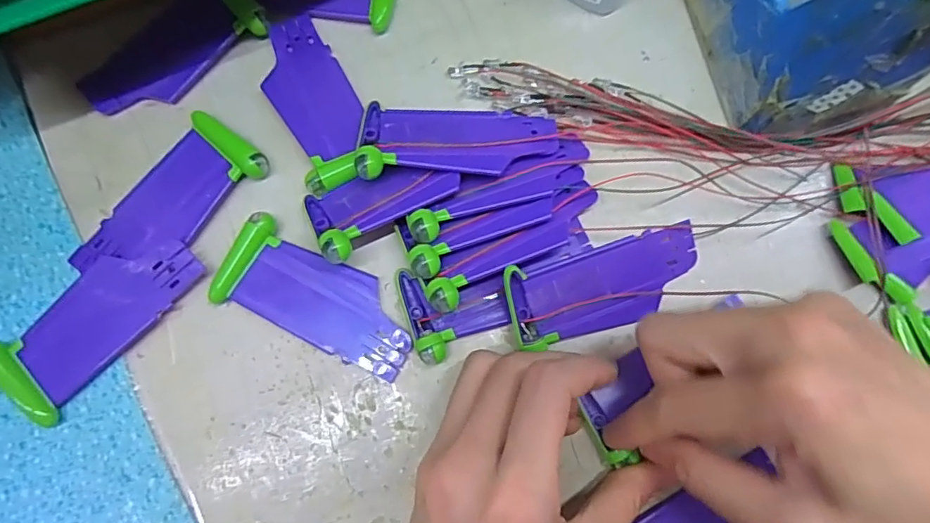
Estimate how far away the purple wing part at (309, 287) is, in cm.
23.6
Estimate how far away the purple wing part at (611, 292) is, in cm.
23.8
